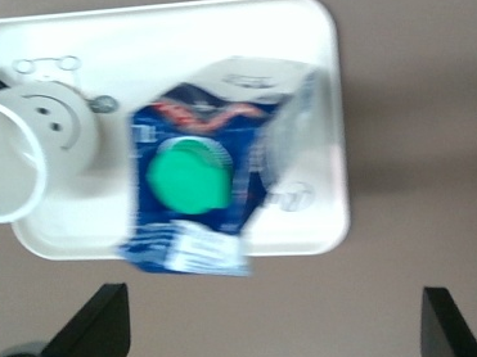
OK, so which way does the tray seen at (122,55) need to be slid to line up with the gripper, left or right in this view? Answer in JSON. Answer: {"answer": "right"}
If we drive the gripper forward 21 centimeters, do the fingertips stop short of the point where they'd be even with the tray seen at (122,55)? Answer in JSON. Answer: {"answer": true}
